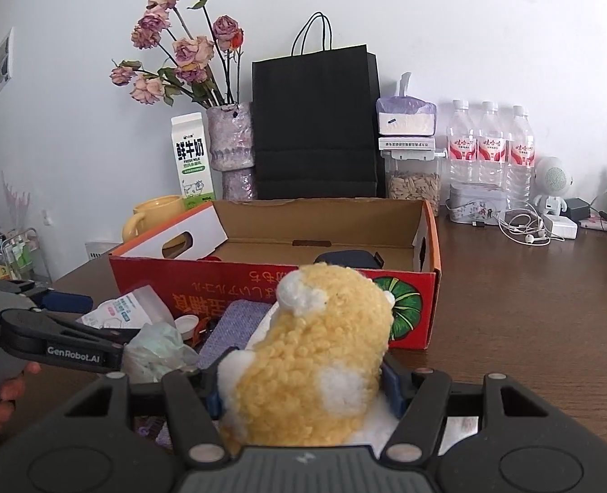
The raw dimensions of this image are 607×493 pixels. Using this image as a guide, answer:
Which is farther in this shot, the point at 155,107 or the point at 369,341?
the point at 155,107

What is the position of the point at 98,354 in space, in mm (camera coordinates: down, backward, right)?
(64, -173, -128)

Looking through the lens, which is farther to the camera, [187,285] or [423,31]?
[423,31]

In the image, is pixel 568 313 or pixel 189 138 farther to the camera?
pixel 189 138

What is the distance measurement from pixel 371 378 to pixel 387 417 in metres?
0.015

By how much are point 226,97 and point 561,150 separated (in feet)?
2.392

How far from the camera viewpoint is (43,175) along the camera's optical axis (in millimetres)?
1229

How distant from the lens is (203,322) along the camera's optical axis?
295 mm

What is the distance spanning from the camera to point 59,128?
1077 mm

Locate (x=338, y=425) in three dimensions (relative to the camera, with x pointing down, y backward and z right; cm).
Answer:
(5.6, -9.4, 1.1)

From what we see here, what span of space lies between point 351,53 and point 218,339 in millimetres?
541

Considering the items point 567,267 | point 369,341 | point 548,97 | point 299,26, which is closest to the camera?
point 369,341

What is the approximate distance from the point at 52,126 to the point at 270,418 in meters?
1.596

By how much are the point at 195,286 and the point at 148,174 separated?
2.695 feet

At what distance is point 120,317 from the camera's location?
9.85 inches

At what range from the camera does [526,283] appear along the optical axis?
333mm

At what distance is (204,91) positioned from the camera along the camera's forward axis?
0.663 m

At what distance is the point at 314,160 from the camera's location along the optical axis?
64.2cm

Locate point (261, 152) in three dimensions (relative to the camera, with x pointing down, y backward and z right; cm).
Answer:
(-19.7, -68.2, -8.7)

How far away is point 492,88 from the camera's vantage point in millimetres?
550

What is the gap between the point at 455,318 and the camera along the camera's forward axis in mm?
288

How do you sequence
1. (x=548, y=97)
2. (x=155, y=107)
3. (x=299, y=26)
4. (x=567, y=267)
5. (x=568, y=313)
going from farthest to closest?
(x=155, y=107) > (x=299, y=26) > (x=548, y=97) > (x=567, y=267) > (x=568, y=313)

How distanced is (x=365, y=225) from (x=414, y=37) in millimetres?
449
